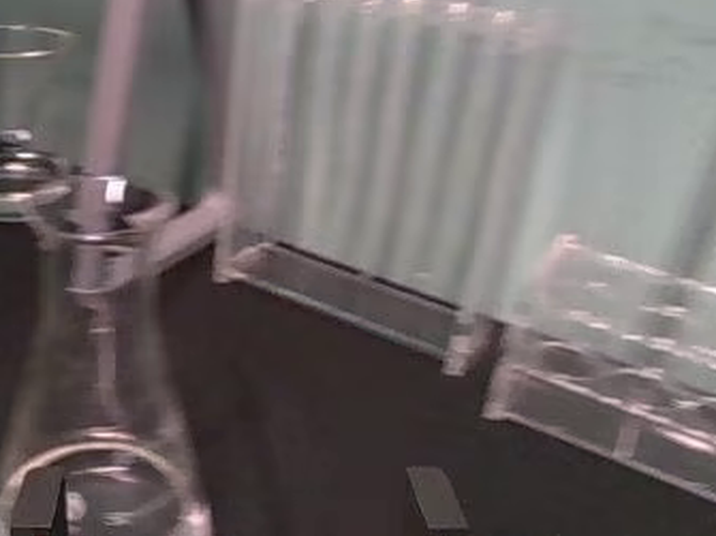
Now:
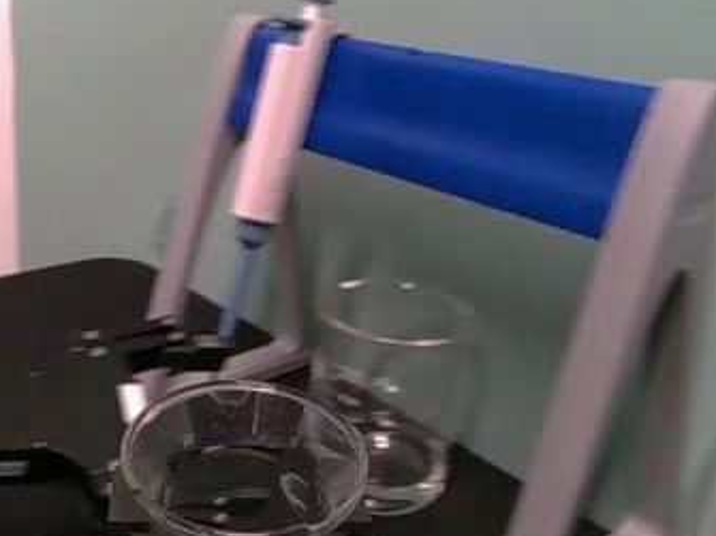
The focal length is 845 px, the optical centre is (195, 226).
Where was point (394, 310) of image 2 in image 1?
[17, 51]
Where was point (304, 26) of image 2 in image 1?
out of view
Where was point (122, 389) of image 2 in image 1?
out of view
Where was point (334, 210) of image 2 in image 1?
out of view
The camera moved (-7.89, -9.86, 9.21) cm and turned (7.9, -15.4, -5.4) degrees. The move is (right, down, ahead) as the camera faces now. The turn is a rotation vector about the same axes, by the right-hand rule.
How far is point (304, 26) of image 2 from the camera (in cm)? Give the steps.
Match in image 1: out of view, so can't triangulate
Depth by eye ~ 47.1 cm
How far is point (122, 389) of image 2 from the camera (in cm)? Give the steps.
Match in image 1: out of view, so can't triangulate
Depth by eye ~ 36.1 cm
